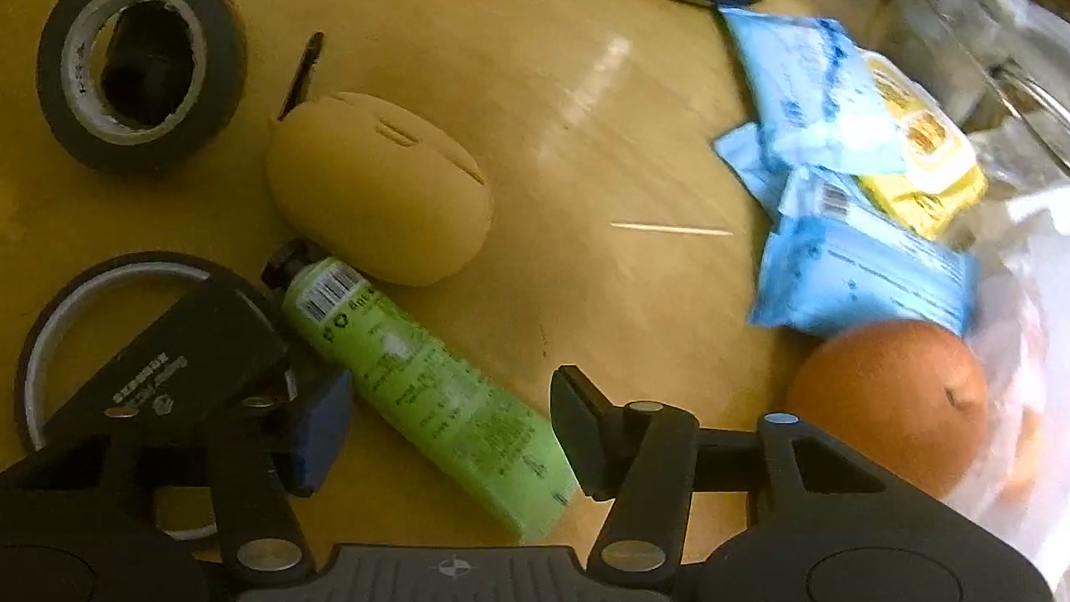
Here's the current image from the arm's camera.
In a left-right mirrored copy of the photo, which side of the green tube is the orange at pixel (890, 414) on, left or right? Left
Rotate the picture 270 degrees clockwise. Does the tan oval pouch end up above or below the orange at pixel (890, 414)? Below
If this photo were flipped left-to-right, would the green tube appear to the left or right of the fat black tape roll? Left
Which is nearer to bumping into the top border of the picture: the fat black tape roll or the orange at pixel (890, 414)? The fat black tape roll
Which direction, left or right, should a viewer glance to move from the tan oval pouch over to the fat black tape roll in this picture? Left
